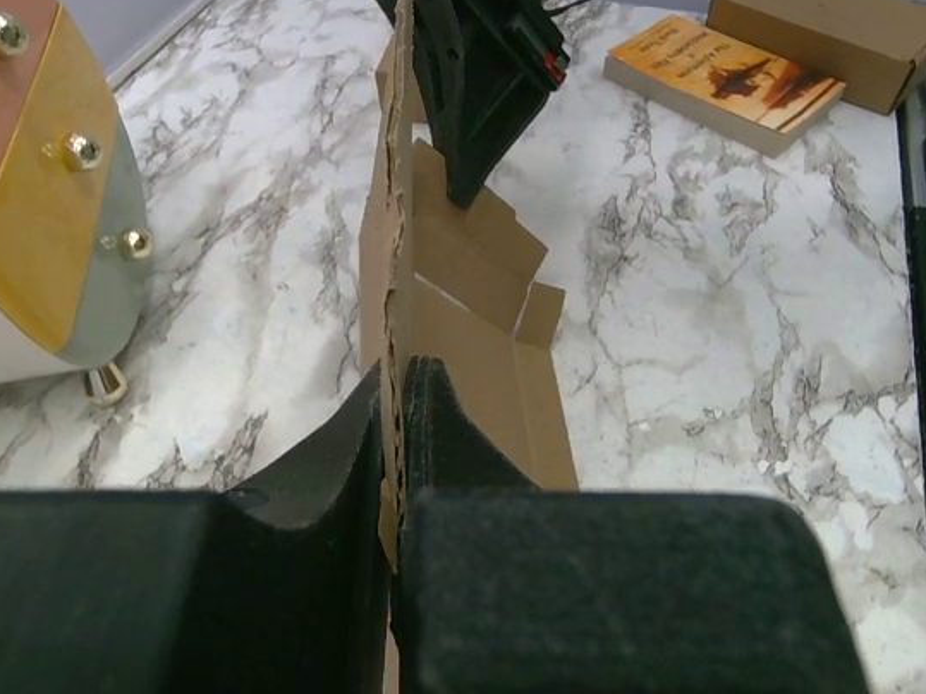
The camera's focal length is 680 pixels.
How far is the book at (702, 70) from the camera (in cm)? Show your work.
Physical span ≈ 18.0 cm
Endpoints: (631, 37), (813, 122)
Span in the image = √((813 − 631)² + (122 − 37)²) = 201 px
Depth = focal length × physical span ÷ span in the image = 680 × 18.0 ÷ 201 = 60.9 cm
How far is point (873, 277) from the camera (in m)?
0.461
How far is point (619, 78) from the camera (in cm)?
61.7
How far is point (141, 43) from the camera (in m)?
0.723
